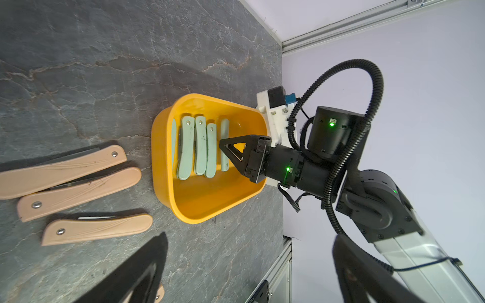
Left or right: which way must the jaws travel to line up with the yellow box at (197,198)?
For the yellow box at (197,198), it's left.
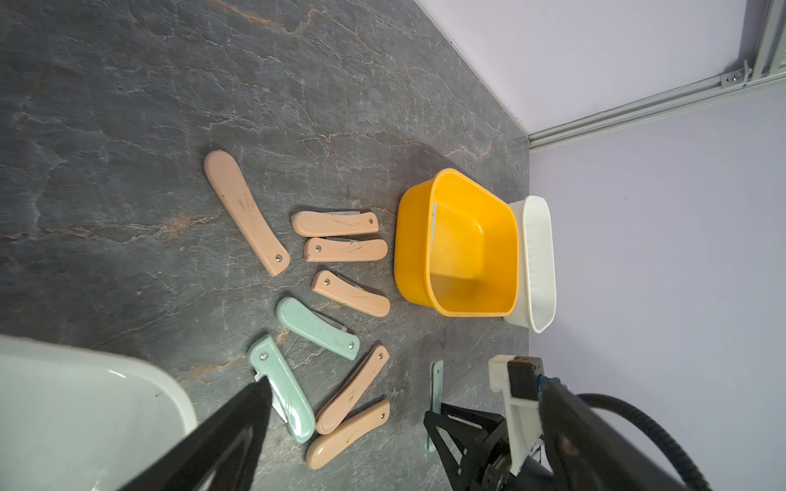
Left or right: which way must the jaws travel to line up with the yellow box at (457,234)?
For the yellow box at (457,234), it's right.
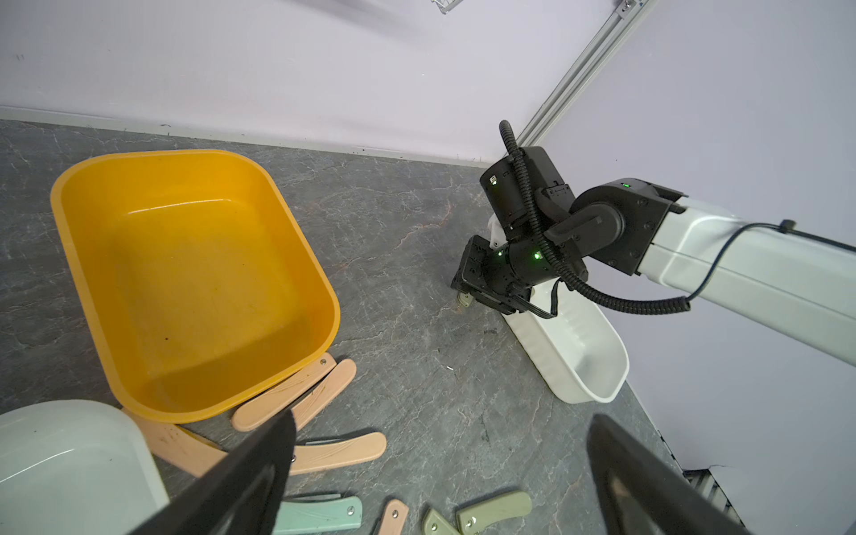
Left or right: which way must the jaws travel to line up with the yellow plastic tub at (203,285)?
For the yellow plastic tub at (203,285), it's left.
